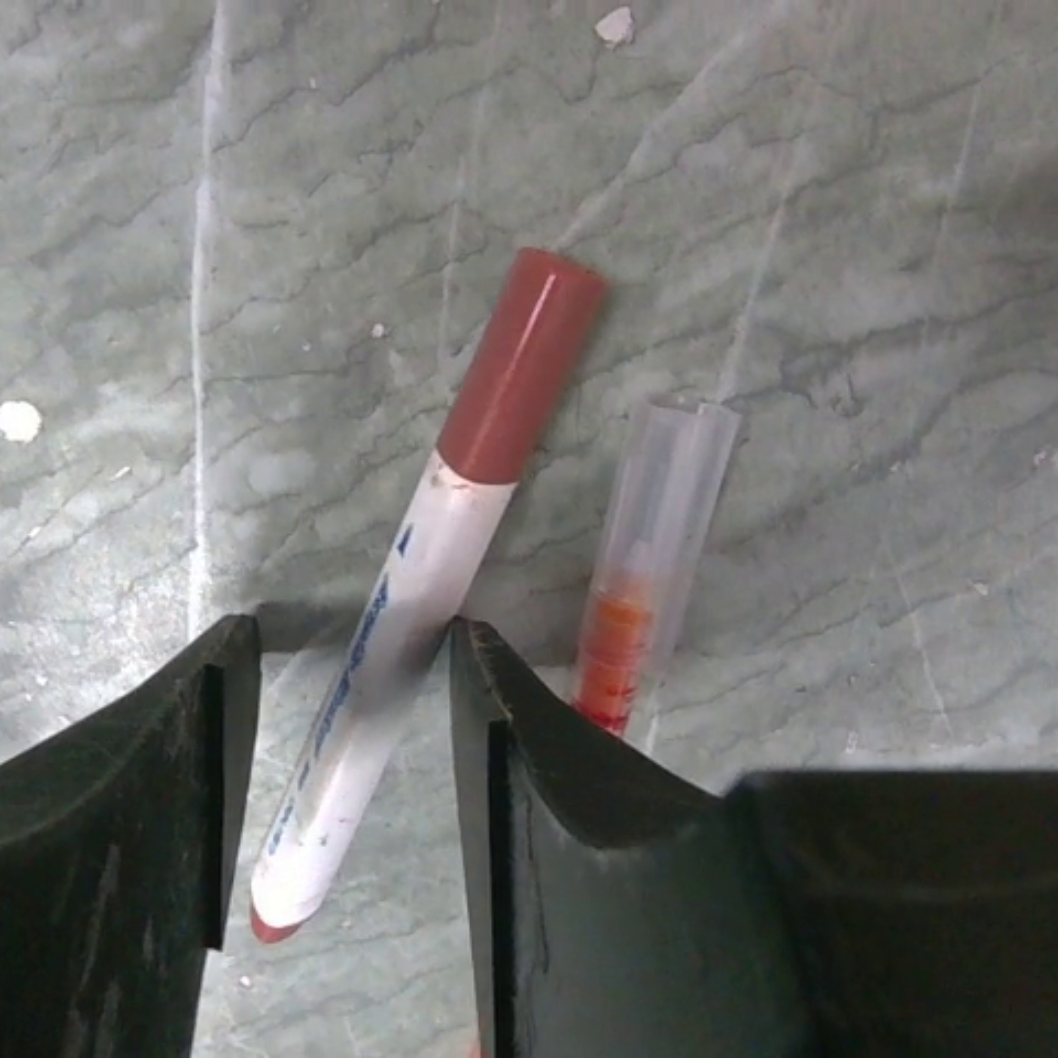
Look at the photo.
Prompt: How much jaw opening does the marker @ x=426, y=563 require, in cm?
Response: Roughly 1.3 cm.

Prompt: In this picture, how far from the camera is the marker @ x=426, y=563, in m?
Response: The marker @ x=426, y=563 sits about 0.140 m away.

